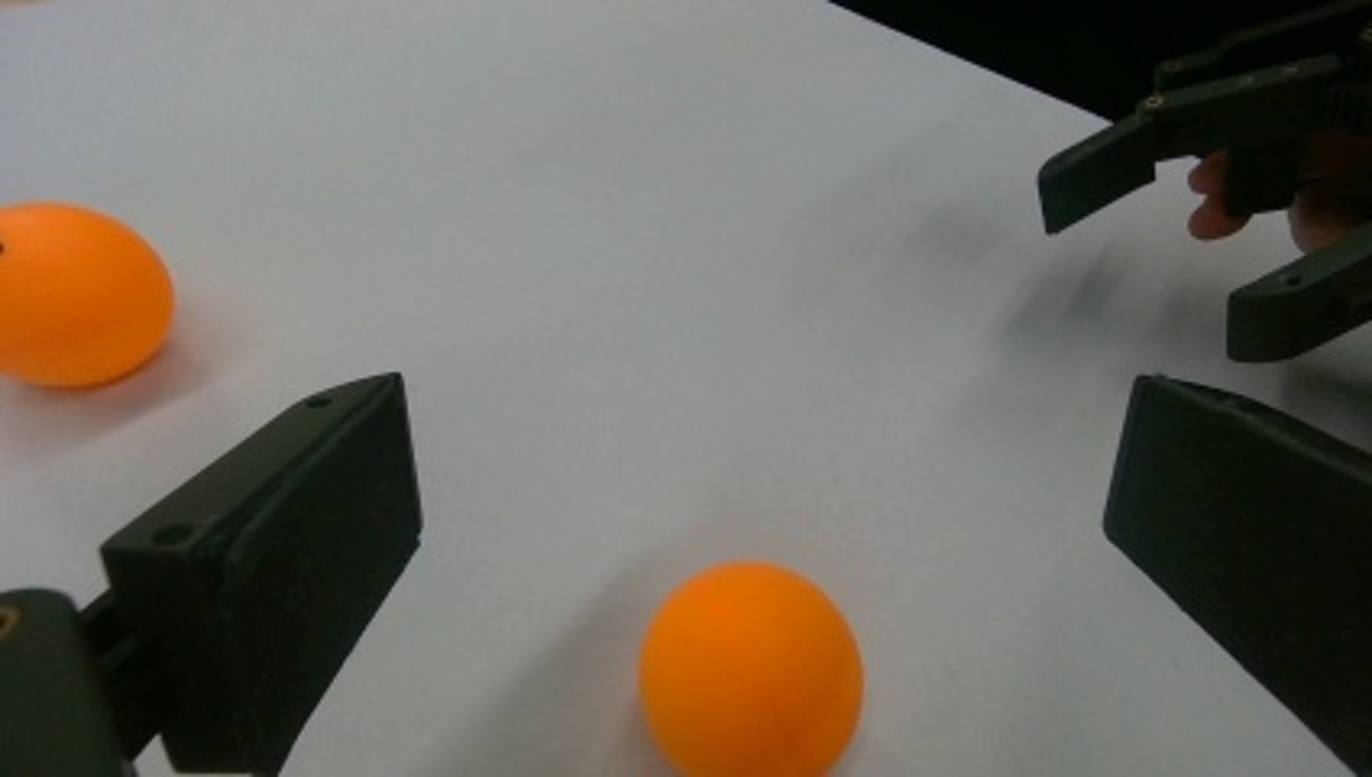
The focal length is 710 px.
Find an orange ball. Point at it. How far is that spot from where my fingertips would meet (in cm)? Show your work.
Where the fingertips would meet: at (748, 401), depth ≈ 11.2 cm
Orange ball: at (749, 662), depth ≈ 11.1 cm
Forward = object depth − fingertip depth = 11.1 − 11.2 = -0.1 cm
Right of the fingertips ≈ 0.0 cm
Down from the fingertips ≈ 4.1 cm
Distance = √(forward² + right² + down²) = √((-0.1)² + 0.0² + 4.1²) = 4.1 cm
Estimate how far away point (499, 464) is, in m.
0.17
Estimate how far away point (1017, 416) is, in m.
0.22
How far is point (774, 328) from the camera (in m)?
0.22
